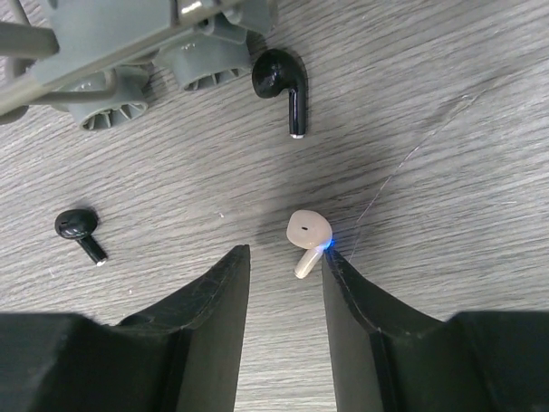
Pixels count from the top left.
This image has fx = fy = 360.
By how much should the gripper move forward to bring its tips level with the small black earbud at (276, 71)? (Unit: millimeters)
36 millimeters
